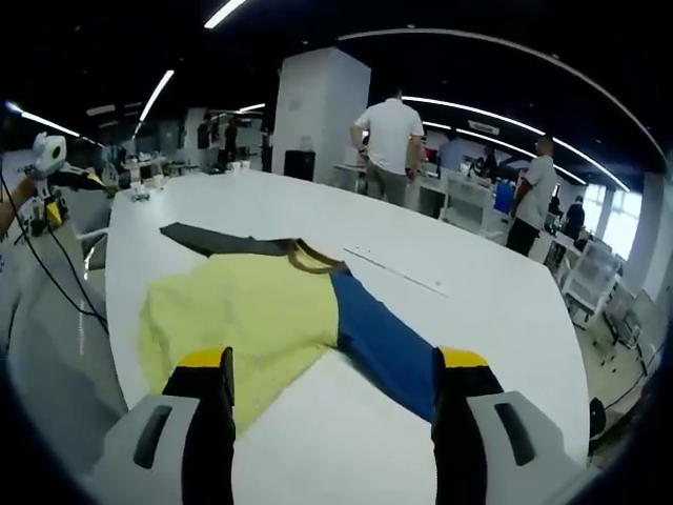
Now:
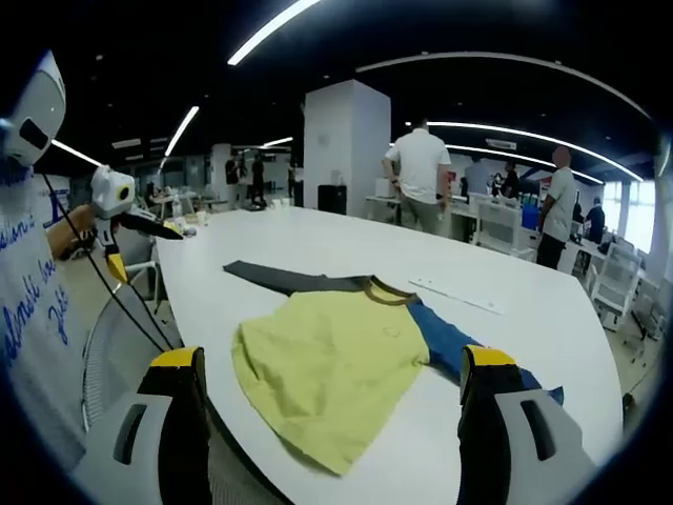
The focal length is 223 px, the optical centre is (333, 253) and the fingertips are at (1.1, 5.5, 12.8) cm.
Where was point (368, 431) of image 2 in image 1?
[251, 410]
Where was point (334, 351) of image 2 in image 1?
[233, 318]
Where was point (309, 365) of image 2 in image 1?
[204, 330]
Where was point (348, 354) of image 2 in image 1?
[248, 322]
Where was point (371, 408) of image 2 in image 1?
[257, 386]
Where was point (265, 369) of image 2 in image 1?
[159, 331]
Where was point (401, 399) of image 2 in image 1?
[293, 382]
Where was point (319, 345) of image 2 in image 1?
[220, 310]
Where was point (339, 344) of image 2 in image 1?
[239, 311]
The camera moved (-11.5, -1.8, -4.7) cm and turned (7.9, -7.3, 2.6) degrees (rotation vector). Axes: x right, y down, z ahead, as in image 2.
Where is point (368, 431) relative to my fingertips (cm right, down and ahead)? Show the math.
Match in image 1: (251, 410)
Lens distortion: too large to triangulate
Depth ≈ 20.9 cm
Right of the camera ≈ 4.4 cm
Down from the camera ≈ 22.2 cm
Offset = (right, down, depth) - fingertips = (4.4, 22.2, 20.9) - (1.1, 5.5, 12.8) = (3.3, 16.7, 8.1) cm
Would closing now pinch that exact spot? no
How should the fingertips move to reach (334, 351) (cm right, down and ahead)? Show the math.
Match in image 1: (233, 318)
Lens distortion: too large to triangulate
Depth ≈ 35.2 cm
Right of the camera ≈ 0.3 cm
Down from the camera ≈ 16.8 cm
Offset = (right, down, depth) - fingertips = (0.3, 16.8, 35.2) - (1.1, 5.5, 12.8) = (-0.8, 11.3, 22.4) cm
Would closing now pinch that exact spot? no
